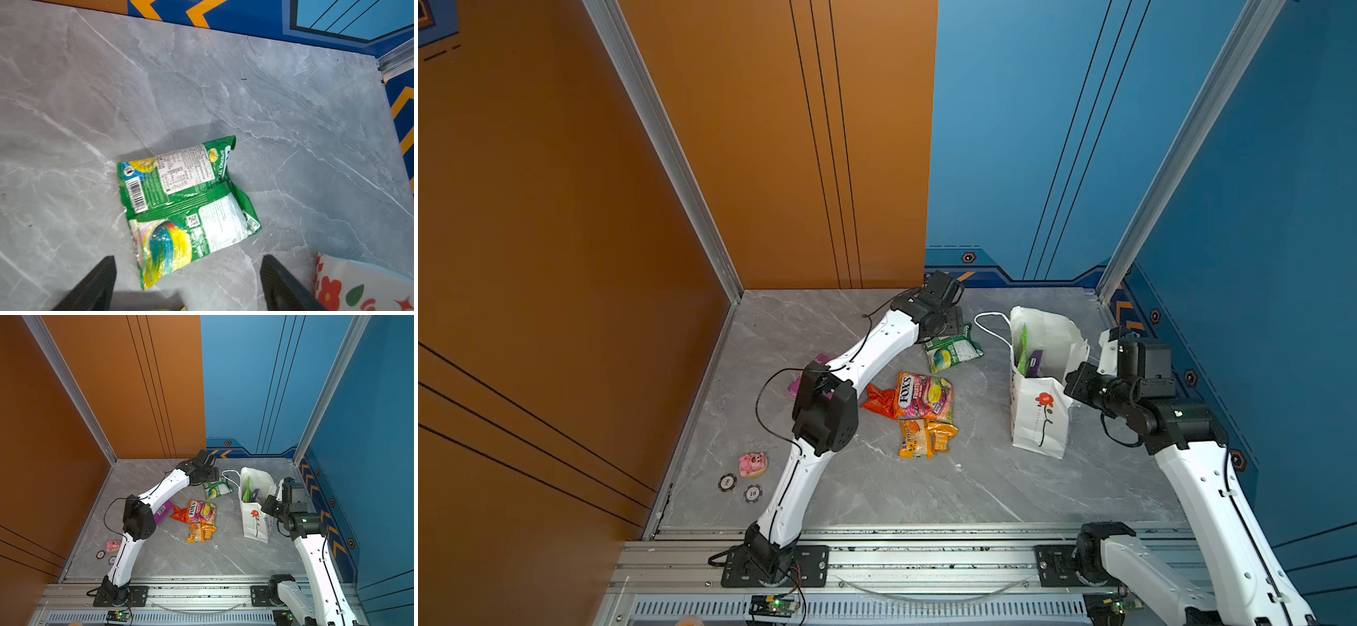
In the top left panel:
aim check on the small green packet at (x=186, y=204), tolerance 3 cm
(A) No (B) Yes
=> A
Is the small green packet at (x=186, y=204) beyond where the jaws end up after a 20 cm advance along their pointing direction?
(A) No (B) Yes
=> A
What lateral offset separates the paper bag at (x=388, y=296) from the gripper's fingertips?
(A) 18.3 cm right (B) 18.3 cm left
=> A
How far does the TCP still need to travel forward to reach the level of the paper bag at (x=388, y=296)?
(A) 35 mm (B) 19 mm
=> A
